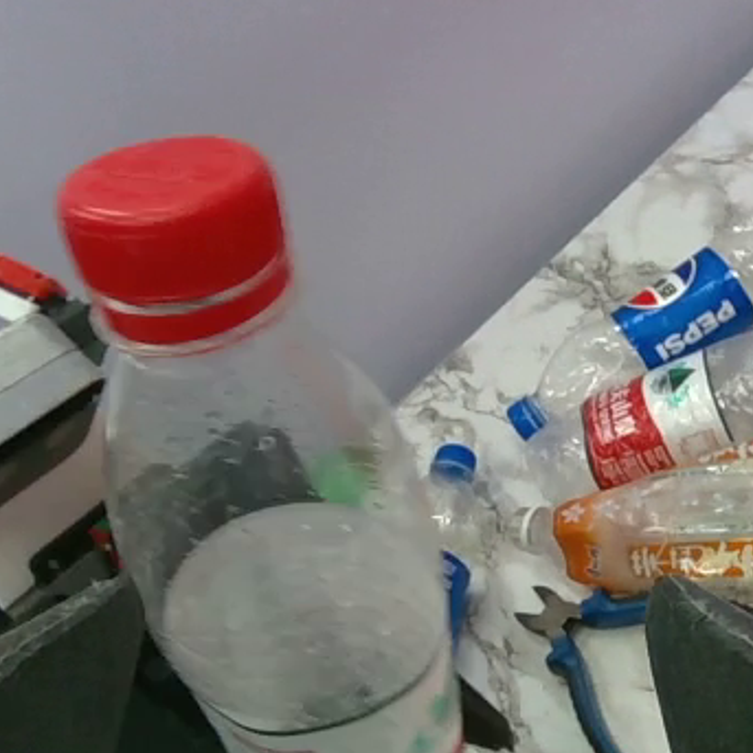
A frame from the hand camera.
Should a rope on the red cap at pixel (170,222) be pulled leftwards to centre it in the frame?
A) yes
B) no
B) no
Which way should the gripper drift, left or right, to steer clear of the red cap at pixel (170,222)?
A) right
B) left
A) right
